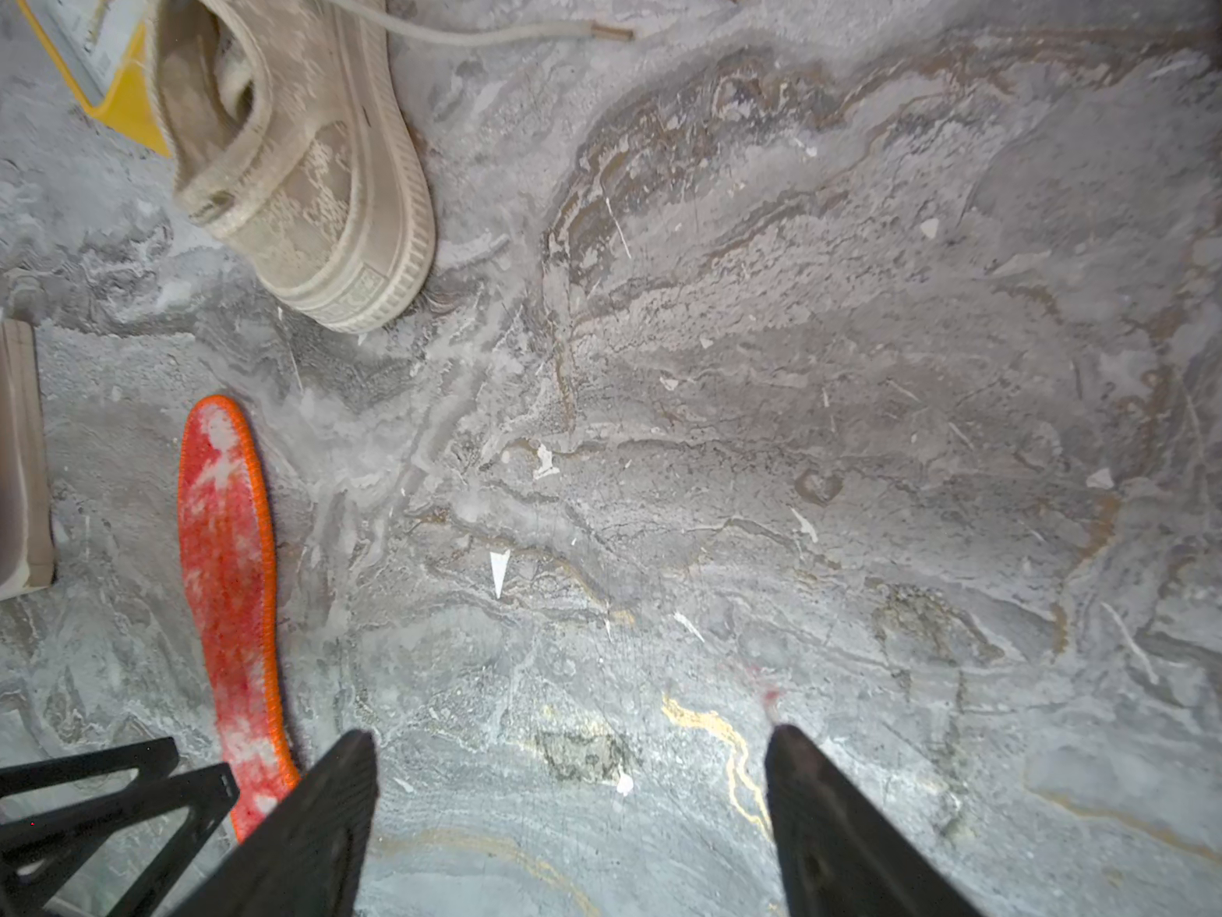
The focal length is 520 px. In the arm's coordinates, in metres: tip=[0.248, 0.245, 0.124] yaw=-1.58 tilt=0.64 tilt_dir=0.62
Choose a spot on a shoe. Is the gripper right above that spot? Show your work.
Shoe: pixel (301, 183)
Where the gripper would land: (699, 617)
Error right in the picture ≈ -0.134 m
Error up in the picture ≈ 0.152 m
Picture right, in the arm's axes = (cos(yaw), sin(yaw)) = (cos(-1.58), sin(-1.58)) = (-0.009, -1.000)
Picture up, in the arm's axes = (-sin(yaw), cos(yaw)) = (1.000, -0.009)
Move = error right × picture right + error up × picture up = -0.134 × (-0.009, -1.000) + 0.152 × (1.000, -0.009) = (0.153, 0.133) m
Goal = tip + move = (0.248, 0.245) + (0.153, 0.133) = (0.401, 0.378) m
Length of the move = √(0.153² + 0.133²) = 0.203 m
Lined up (within 0.02 m)? 0.203 ≥ 0.02, so no
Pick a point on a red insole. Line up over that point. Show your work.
Red insole: pixel (227, 557)
Where the gripper would land: (699, 617)
Error right in the picture ≈ -0.254 m
Error up in the picture ≈ 0.009 m
Picture right, in the arm's axes = (cos(yaw), sin(yaw)) = (cos(-1.58), sin(-1.58)) = (-0.009, -1.000)
Picture up, in the arm's axes = (-sin(yaw), cos(yaw)) = (1.000, -0.009)
Move = error right × picture right + error up × picture up = -0.254 × (-0.009, -1.000) + 0.009 × (1.000, -0.009) = (0.011, 0.254) m
Goal = tip + move = (0.248, 0.245) + (0.011, 0.254) = (0.259, 0.499) m
Length of the move = √(0.011² + 0.254²) = 0.254 m
Lined up already (within 0.02 m)? 0.254 ≥ 0.02, so no
